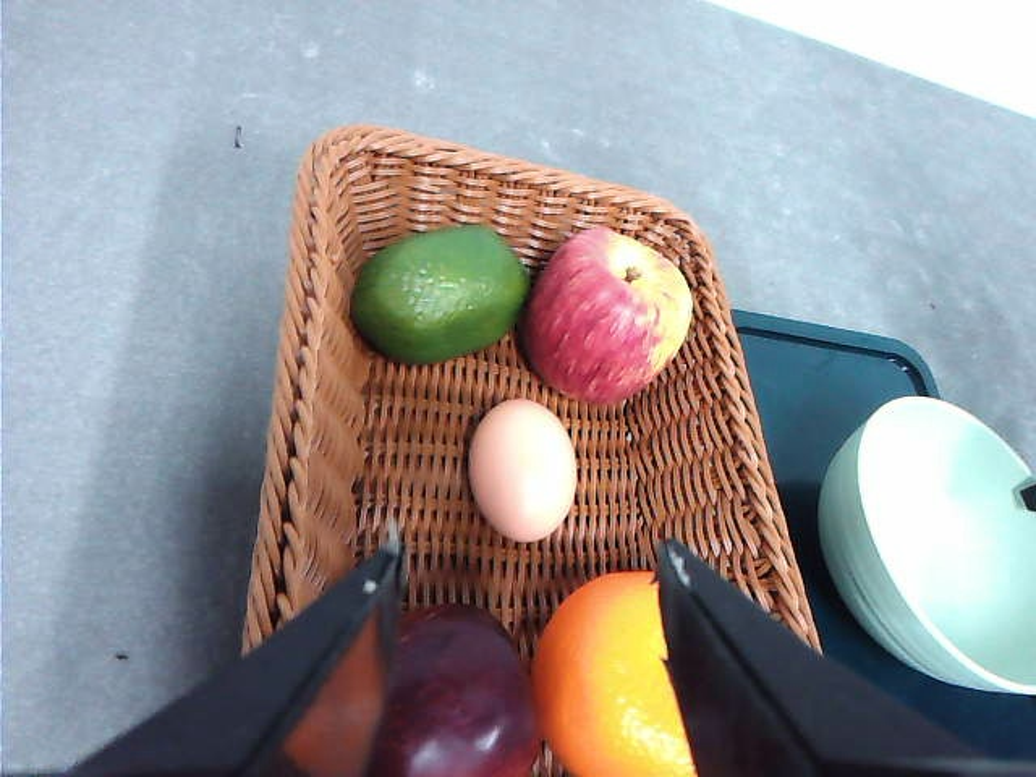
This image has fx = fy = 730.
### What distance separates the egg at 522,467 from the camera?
28.2 cm

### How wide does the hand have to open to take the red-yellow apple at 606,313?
6.8 cm

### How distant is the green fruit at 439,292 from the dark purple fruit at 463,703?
15.2 cm

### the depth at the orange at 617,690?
23.1 cm

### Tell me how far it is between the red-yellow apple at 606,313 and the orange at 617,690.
14.3 cm

